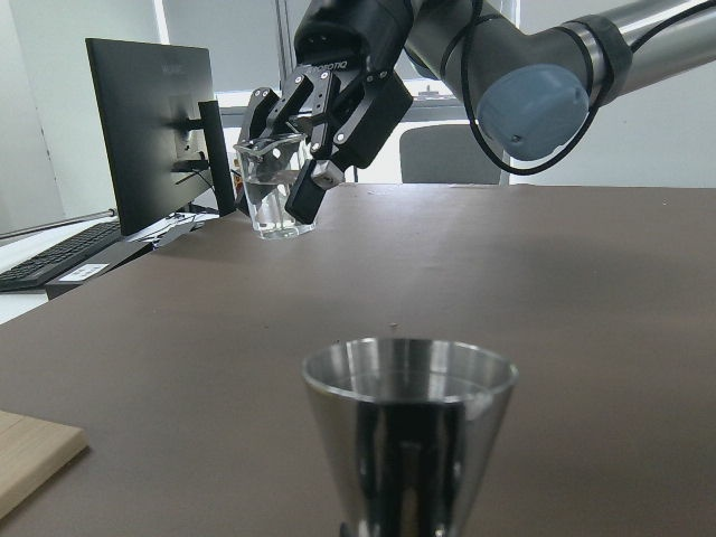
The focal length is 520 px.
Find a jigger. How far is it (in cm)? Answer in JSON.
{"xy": [408, 411], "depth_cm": 12.4}
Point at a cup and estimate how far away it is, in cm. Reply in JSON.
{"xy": [270, 161], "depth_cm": 33.8}
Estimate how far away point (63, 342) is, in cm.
60.2
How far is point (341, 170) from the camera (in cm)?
33.4
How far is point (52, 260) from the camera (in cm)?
113.0
